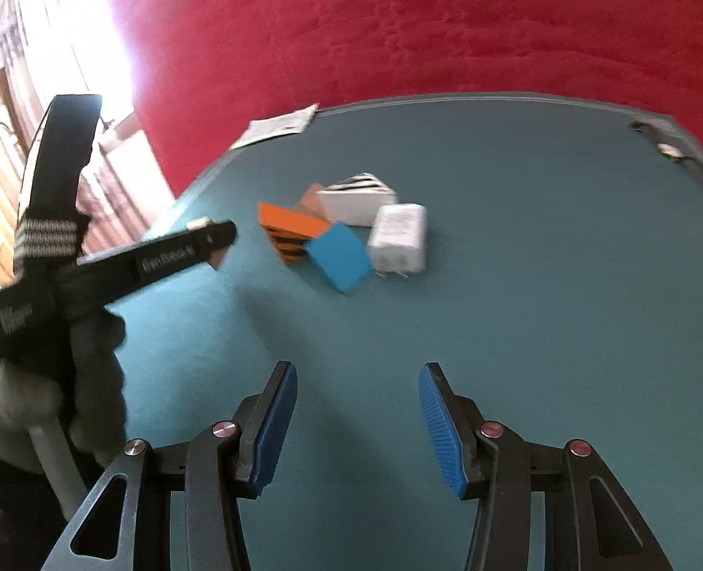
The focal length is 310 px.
- How far is the surface at (102, 232) from where the picture was taken? [centimeters]
= 153.7
- Is the surface at (311, 279) in front of the surface at (219, 407), as seen from the camera?
= no
- From the camera, how far is the surface at (443, 454)? [centimeters]
= 7.8
- Tell me the distance from the camera to the surface at (106, 193). [centimeters]
= 137.4
- Q: distance between the surface at (106, 193) and the surface at (443, 454)? [centimeters]
= 204.8
